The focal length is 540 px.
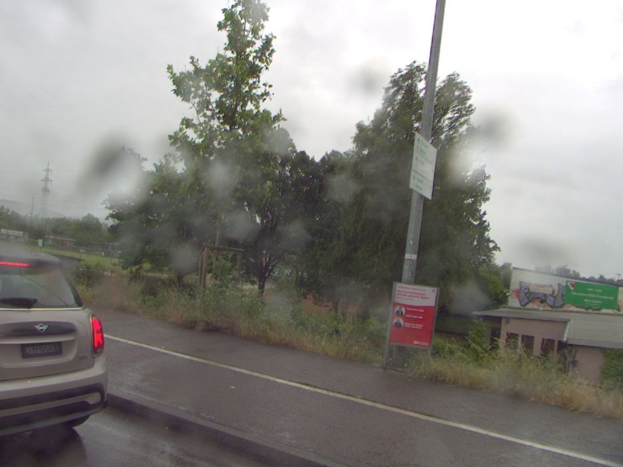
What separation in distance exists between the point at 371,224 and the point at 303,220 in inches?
279

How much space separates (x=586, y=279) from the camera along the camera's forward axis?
51868mm

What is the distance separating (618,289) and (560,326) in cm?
1897

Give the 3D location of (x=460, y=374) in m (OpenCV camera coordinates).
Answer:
(2.04, 1.88, 7.72)

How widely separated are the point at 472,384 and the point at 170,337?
4.50 m

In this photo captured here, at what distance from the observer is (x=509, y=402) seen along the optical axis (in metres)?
7.10

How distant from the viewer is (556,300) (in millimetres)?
52581

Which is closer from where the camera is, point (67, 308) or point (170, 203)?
point (67, 308)

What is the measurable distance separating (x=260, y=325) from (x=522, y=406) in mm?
4041

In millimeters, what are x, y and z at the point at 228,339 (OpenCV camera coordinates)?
(-1374, 1683, 8764)

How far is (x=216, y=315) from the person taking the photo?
9611 millimetres

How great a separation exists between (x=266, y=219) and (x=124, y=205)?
11692 millimetres

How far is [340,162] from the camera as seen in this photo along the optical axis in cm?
3397

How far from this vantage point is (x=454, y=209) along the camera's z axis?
125ft

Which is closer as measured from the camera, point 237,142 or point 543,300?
point 237,142

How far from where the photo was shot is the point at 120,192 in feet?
143

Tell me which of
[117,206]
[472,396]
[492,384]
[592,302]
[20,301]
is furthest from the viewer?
[592,302]

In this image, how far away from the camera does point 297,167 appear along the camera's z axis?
40546 millimetres

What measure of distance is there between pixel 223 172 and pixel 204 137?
1.45m

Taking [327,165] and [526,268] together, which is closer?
[327,165]

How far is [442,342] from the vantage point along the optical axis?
9754 millimetres

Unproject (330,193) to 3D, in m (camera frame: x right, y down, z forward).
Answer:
(1.28, -2.69, 39.20)

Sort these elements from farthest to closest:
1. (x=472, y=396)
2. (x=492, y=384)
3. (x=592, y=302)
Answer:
(x=592, y=302), (x=492, y=384), (x=472, y=396)
